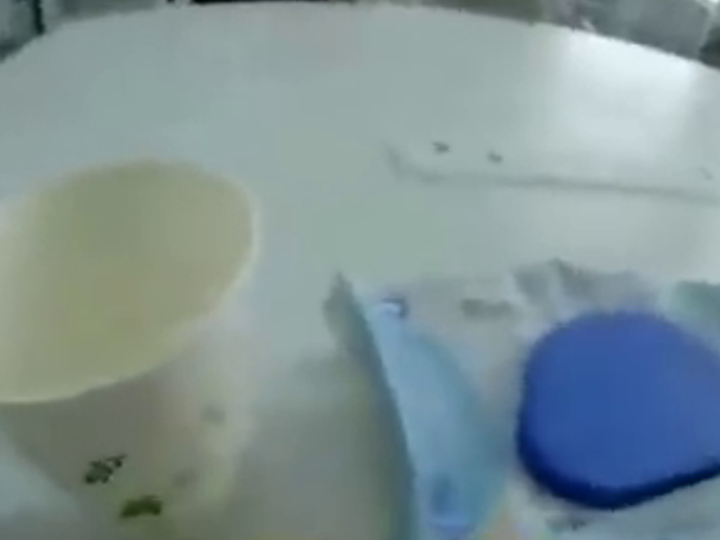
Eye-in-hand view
- Range to the surface at (141,85)?
- 40.4 cm
- How far does the surface at (45,454) lie from the point of view of this shot?
- 7.8 cm
- the camera and the surface at (166,383) less than 19 cm apart?
- Yes
- Determine whether the surface at (131,20) or the surface at (583,20) is closer to the camera.
- The surface at (131,20)
- Which object has the greater depth, the surface at (136,122) or the surface at (605,410)?
- The surface at (136,122)
